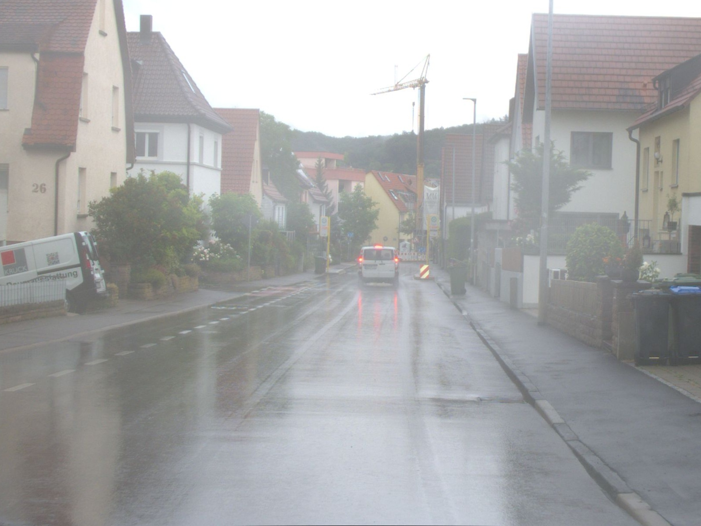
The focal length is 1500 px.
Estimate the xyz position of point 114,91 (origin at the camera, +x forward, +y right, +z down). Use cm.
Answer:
(4660, -734, -529)

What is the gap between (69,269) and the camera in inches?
1377

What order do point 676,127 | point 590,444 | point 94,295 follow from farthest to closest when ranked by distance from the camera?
point 676,127 → point 94,295 → point 590,444

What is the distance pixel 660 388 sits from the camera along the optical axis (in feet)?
50.9

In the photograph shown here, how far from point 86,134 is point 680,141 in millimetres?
17290

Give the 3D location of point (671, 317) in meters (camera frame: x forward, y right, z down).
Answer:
(18.66, 3.99, 0.67)

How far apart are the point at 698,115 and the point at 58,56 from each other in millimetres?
18164

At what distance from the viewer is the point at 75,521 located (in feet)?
26.4

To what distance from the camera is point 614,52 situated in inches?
2221

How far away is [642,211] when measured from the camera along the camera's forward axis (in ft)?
181

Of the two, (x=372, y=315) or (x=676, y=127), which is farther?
(x=372, y=315)

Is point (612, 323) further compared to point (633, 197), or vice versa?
point (633, 197)

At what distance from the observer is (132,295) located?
38264 millimetres

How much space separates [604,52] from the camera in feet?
185

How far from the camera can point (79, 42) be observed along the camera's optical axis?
43.0m

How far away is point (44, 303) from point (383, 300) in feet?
127

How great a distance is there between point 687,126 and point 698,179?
2496 mm

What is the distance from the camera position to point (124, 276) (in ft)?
139

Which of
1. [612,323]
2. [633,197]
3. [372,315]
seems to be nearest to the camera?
[612,323]

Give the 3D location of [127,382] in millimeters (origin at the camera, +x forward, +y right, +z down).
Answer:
(43212, -6426, 3424)

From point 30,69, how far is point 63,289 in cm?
1310

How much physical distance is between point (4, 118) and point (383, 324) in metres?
28.2

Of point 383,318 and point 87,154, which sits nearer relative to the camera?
point 87,154
